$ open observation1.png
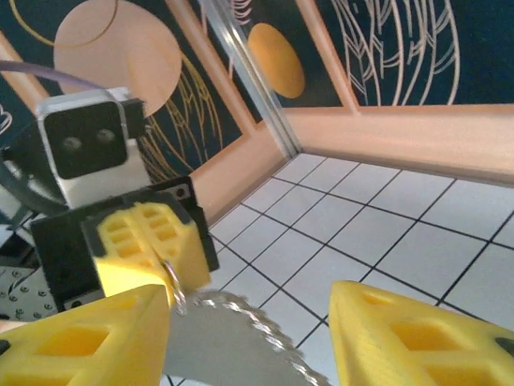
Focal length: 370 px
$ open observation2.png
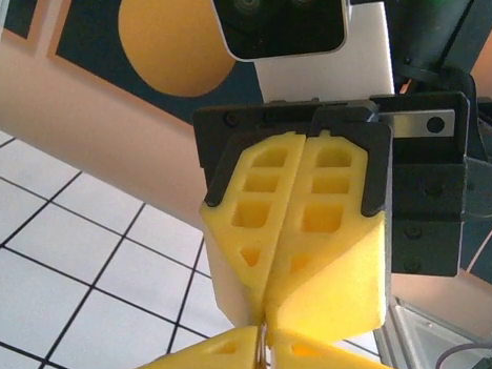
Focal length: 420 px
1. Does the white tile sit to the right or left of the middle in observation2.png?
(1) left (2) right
(1) left
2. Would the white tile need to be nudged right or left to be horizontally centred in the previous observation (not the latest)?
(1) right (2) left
(2) left
